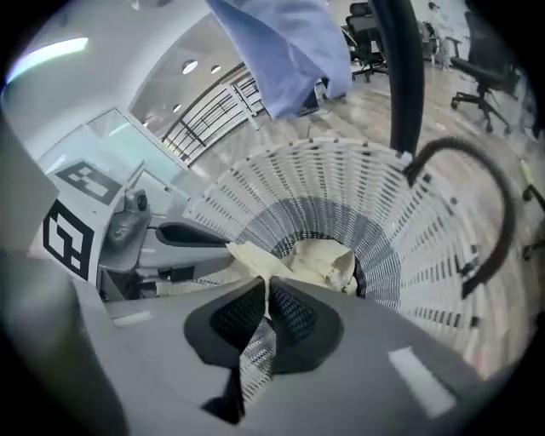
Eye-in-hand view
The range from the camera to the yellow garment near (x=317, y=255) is 0.348 metres.
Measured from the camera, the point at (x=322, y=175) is 0.220 metres away.
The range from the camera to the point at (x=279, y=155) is 0.226 metres.
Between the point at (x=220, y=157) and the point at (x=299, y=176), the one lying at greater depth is the point at (x=220, y=157).
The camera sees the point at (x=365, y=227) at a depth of 0.218 metres.
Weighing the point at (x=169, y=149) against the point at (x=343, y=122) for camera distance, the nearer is the point at (x=343, y=122).
